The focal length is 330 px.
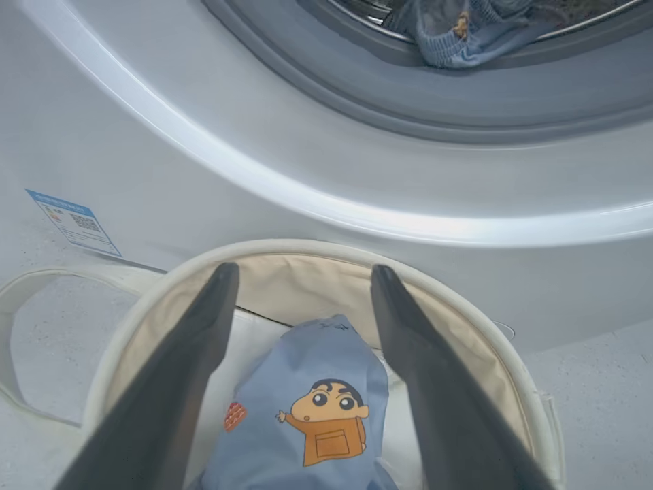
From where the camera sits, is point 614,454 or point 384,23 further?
point 614,454

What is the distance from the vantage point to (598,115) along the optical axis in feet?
0.545

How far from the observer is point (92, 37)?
0.572 ft

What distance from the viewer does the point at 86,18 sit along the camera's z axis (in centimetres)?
16.5

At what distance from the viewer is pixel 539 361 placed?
54.0cm

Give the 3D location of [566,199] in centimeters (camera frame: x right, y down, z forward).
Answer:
(15.5, -3.0, 21.6)

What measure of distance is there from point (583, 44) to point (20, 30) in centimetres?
31.4

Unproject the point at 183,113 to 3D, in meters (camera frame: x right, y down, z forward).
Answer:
(-0.093, -0.085, 0.211)

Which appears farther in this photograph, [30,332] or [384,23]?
[30,332]

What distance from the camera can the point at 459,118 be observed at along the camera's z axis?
19.8 centimetres

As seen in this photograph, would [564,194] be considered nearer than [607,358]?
Yes

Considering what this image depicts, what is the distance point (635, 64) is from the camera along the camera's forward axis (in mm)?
164

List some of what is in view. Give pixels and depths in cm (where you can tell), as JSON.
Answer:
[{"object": "garment", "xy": [317, 402]}, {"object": "blue sticker", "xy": [73, 220], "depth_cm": 34.1}]

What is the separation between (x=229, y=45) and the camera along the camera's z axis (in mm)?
177

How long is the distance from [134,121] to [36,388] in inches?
13.56

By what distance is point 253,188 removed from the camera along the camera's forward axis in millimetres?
246

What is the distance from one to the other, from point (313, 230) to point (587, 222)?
18.9cm

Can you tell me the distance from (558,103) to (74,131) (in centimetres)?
30.2
